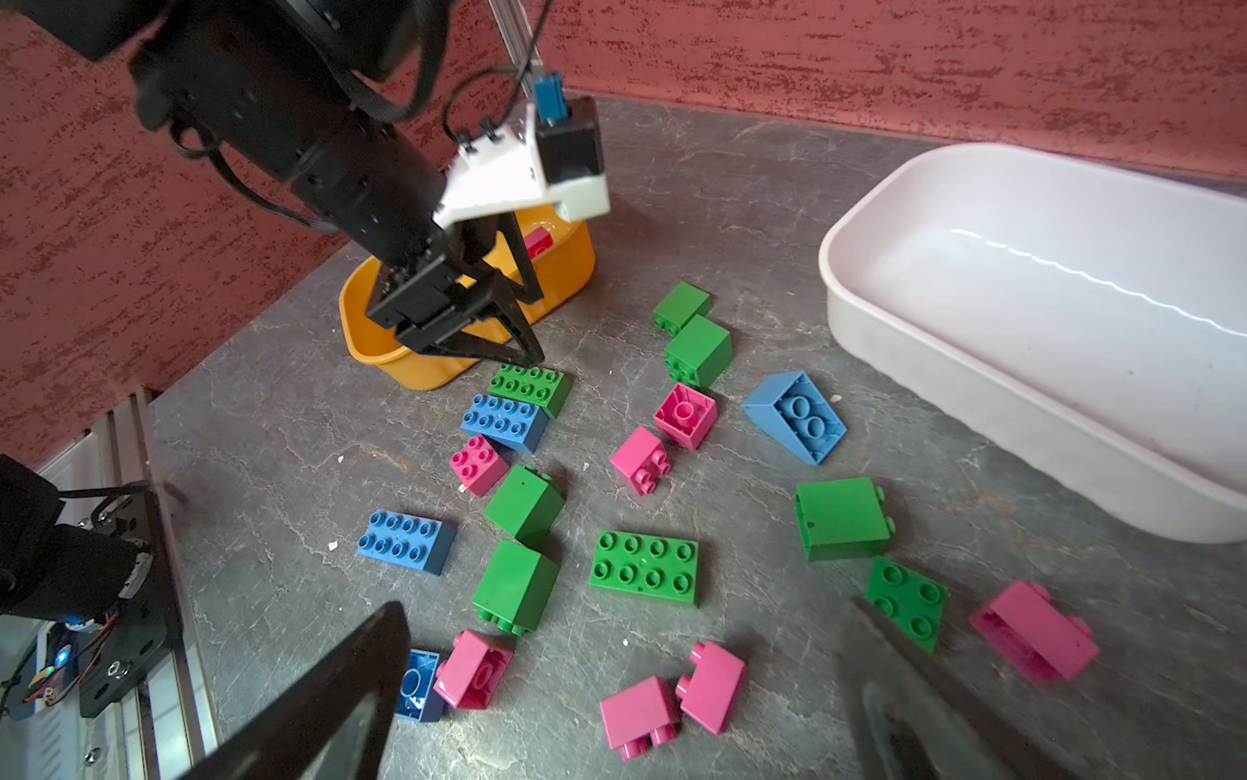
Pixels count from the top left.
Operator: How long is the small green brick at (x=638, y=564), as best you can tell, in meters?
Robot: 0.062 meters
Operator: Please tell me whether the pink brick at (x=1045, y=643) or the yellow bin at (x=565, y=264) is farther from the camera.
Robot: The yellow bin
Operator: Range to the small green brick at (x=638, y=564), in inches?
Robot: 10.2 inches
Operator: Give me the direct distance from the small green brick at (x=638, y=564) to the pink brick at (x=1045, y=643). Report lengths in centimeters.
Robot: 18.4 centimeters
